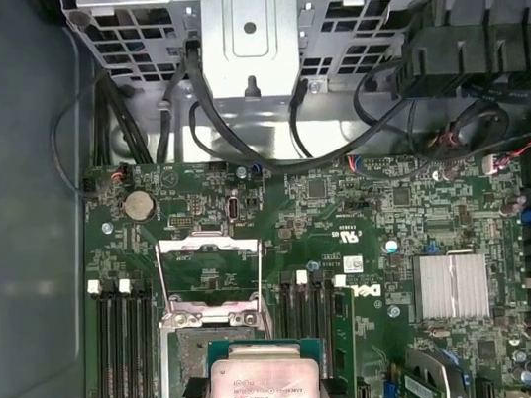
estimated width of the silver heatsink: 1.9 inches
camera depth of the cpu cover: 10.6 inches
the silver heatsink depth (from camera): 10.1 inches
